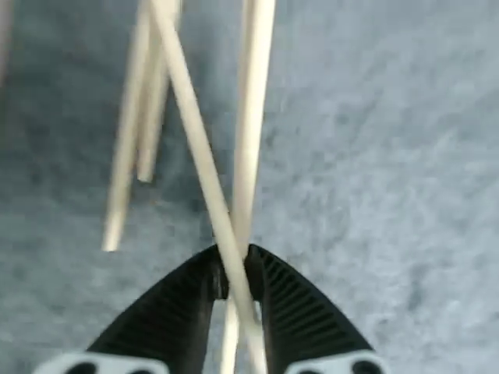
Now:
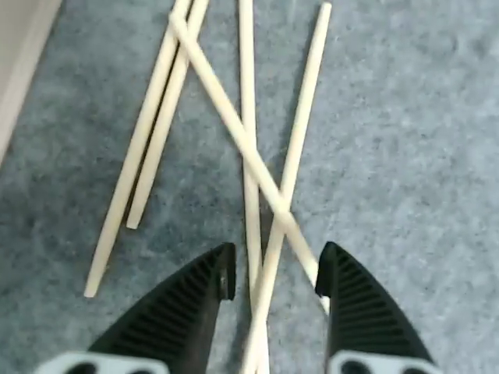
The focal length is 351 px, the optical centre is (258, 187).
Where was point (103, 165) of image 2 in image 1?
[100, 113]
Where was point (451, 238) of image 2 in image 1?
[485, 171]
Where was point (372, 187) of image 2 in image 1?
[401, 120]
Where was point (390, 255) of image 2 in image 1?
[416, 193]
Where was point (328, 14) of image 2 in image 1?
out of view
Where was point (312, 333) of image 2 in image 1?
[333, 271]
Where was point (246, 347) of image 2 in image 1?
hidden
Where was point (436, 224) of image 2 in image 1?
[469, 158]
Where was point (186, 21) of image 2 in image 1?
out of view
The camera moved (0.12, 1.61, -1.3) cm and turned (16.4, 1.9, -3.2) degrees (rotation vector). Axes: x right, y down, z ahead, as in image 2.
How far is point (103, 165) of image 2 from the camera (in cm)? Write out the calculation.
Same point in image 1: (100, 113)
Lens distortion: small
Corrected for the turn = (100, 113) rotated by (-16.4, -1.9, 3.2) degrees = (91, 205)
Disparity in y = 205 - 165 = 40 px
Pixels from centre = 205 - 187 = 18 px
Depth = (focal length * move down - pixels from centre * move ahead) / disparity = (351 * 1.61 - 18 * (-1.3)) / 40 = (565.11 - (-23.4)) / 40 = 588.51 / 40 = 14.7 cm
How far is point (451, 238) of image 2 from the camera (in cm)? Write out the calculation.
Same point in image 1: (485, 171)
Lens distortion: small
Corrected for the turn = (485, 171) rotated by (-16.4, -1.9, 3.2) degrees = (474, 285)
Disparity in y = 285 - 238 = 47 px
Pixels from centre = 285 - 187 = 98 px
Depth = (focal length * move down - pixels from centre * move ahead) / disparity = (351 * 1.61 - 98 * (-1.3)) / 47 = (565.11 - (-127.4)) / 47 = 692.51 / 47 = 14.7 cm
